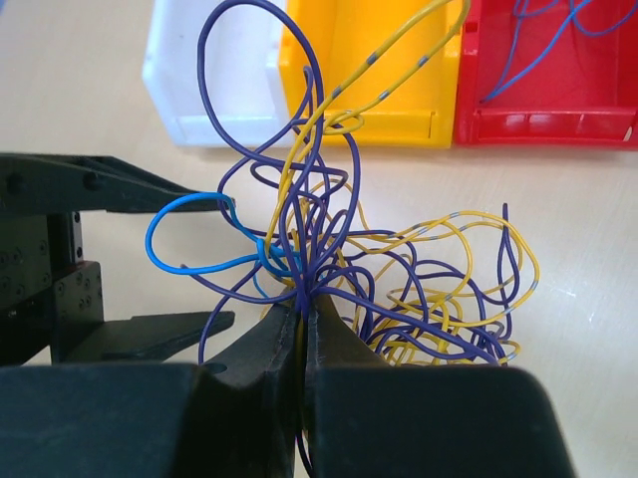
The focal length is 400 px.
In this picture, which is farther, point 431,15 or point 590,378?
point 431,15

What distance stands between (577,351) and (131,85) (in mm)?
476

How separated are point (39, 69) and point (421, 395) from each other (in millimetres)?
597

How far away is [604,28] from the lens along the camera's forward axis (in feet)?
0.94

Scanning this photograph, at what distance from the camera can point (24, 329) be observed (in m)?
0.18

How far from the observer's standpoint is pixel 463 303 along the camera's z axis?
294mm

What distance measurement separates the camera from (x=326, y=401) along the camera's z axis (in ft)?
0.10

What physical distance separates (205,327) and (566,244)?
0.824 ft

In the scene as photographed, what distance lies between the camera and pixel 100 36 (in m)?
0.44

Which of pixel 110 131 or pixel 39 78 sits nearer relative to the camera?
pixel 110 131

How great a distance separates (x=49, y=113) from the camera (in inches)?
17.78

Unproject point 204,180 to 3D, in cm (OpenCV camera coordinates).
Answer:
(-11.1, -5.8, 37.6)

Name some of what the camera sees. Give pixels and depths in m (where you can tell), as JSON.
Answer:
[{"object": "pale wooden table", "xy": [90, 90], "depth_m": 0.436}, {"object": "yellow plastic bin", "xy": [399, 127], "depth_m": 0.286}, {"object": "red plastic bin", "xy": [548, 127], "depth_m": 0.255}, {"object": "white plastic bin", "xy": [195, 100]}]

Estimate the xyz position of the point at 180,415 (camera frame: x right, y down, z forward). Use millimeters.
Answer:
(-11, 14, 31)

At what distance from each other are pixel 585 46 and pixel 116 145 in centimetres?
43.5

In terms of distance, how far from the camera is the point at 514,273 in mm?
265

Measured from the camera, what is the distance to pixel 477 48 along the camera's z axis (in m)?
0.24

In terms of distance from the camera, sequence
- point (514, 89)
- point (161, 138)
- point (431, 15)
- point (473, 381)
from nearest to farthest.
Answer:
point (473, 381) < point (514, 89) < point (431, 15) < point (161, 138)
